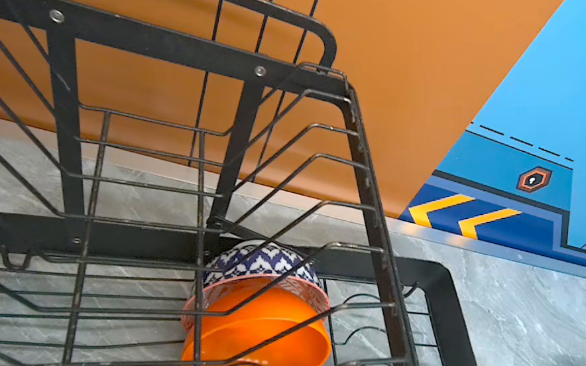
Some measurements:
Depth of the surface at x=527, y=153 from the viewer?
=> 51.4 cm.
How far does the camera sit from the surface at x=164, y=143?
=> 53.1 cm.
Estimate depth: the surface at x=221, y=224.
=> 36.8 cm.
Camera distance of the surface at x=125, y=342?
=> 39.1 cm.
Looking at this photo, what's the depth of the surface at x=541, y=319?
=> 54.7 cm.
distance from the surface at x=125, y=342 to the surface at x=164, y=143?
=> 21.5 cm.
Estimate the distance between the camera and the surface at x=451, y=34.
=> 41.4 cm.
